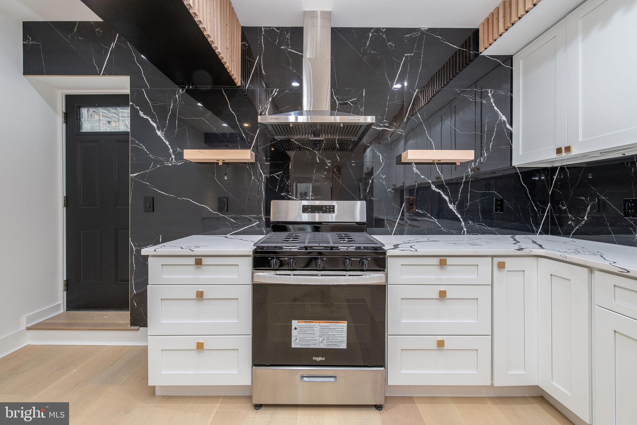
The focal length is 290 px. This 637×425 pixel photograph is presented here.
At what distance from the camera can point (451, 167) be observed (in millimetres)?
2266

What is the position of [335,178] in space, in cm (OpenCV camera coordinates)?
(13, -26, 224)

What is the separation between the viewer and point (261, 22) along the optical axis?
7.16 ft

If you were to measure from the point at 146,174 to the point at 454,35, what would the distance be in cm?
265

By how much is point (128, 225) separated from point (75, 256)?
546 mm

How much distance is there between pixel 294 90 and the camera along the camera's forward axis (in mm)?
2230

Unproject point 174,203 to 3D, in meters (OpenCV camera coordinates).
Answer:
(-1.15, -0.07, 2.29)

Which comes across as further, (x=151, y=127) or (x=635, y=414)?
(x=151, y=127)

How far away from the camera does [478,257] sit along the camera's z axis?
5.25 feet

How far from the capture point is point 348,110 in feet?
7.30

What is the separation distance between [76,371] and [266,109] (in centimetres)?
223

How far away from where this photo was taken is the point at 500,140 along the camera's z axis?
223 cm

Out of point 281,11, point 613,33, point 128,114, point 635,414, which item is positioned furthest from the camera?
point 128,114

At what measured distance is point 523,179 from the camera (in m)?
2.24

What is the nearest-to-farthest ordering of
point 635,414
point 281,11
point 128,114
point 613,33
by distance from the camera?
point 635,414 < point 613,33 < point 281,11 < point 128,114

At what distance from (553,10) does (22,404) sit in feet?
12.3

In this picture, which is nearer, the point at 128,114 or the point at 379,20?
the point at 379,20

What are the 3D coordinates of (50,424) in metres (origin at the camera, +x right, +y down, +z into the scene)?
(-1.39, 1.10, 1.49)

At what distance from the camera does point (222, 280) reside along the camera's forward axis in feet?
5.25

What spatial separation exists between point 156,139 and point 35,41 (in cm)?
121

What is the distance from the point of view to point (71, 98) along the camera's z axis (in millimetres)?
2572

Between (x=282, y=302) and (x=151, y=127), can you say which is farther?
(x=151, y=127)

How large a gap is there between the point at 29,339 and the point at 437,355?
3.00 metres
